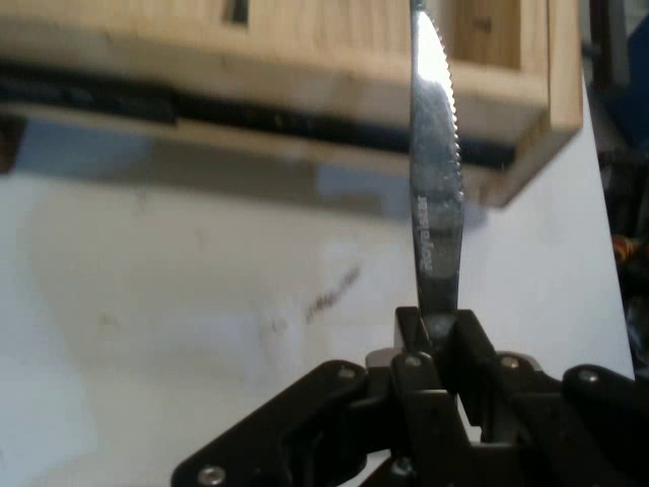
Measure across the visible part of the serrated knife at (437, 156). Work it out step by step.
True size ≈ 1.4 cm
Endpoints: (410, 158), (459, 155)
Size in pixels = √((459 - 410)² + (158 - 155)²) = 49 px
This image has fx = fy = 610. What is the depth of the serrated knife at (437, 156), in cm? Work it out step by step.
Distance from the camera = focal length × true size / size in pixels = 610 × 1.4 / 49 = 17.4 cm
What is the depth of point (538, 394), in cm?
12.1
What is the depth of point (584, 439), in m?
0.10
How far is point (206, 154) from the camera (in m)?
0.40
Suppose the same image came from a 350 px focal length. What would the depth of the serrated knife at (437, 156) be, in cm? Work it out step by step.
Distance from the camera = focal length × true size / size in pixels = 350 × 1.4 / 49 = 10.0 cm
